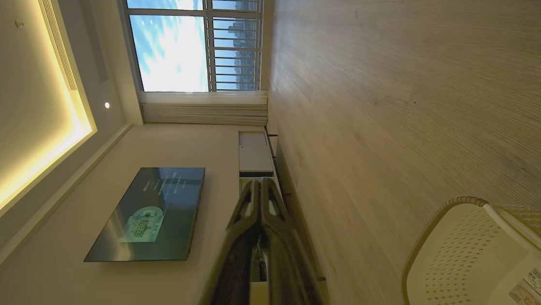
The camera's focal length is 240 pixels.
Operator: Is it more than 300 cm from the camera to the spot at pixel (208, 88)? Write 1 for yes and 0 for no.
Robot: 1
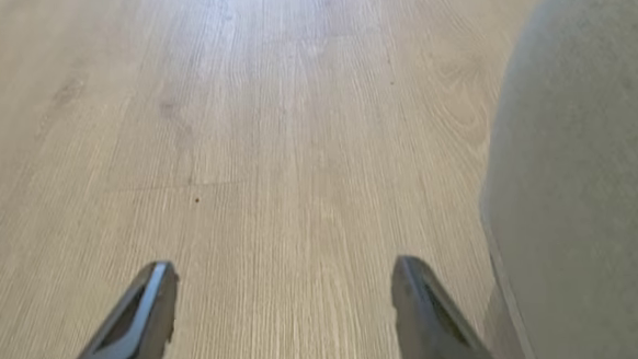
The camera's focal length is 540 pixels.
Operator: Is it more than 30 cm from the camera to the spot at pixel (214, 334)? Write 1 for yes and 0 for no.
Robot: 1
